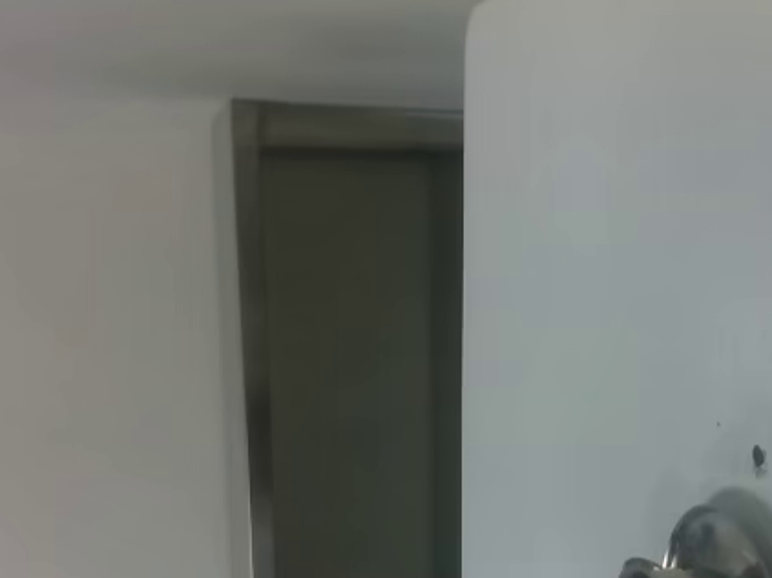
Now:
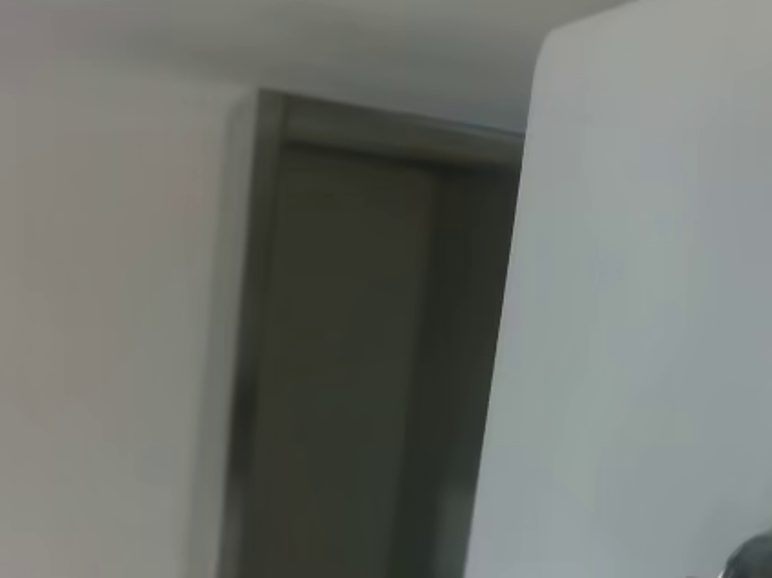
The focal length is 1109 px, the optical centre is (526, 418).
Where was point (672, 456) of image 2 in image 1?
[618, 431]
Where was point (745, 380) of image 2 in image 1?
[671, 345]
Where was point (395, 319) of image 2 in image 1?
[400, 313]
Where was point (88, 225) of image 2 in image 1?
[83, 259]
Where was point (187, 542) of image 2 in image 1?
[224, 559]
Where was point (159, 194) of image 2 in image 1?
[148, 219]
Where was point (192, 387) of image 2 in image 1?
[208, 406]
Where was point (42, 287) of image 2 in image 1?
[47, 326]
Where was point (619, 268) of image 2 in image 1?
[554, 242]
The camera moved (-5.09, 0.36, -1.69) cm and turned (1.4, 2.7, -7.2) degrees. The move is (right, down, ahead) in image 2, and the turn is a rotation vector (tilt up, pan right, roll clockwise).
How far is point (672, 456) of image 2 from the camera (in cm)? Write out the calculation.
Match in image 1: (618, 431)
Lens distortion: small
Without the rotation = (618, 431) rotated by (-1.4, -2.7, 7.2) degrees = (562, 466)
Parallax in x = 562 - 672 = -110 px
Pixels from centre = 562 - 526 = 36 px
Depth = (focal length × move right - pixels from centre × move ahead) / parallax = (1109 × (-5.09) - 36 × (-1.69)) / (-110) = (-5644.81 - (-60.84)) / (-110) = -5583.97 / (-110) = 50.8 cm
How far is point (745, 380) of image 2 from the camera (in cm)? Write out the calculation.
Match in image 1: (671, 345)
Lens distortion: small
Without the rotation = (671, 345) rotated by (-1.4, -2.7, 7.2) degrees = (624, 388)
Parallax in x = 624 - 745 = -121 px
Pixels from centre = 624 - 526 = 98 px
Depth = (focal length × move right - pixels from centre × move ahead) / parallax = (1109 × (-5.09) - 98 × (-1.69)) / (-121) = (-5644.81 - (-165.62)) / (-121) = -5479.19 / (-121) = 45.3 cm
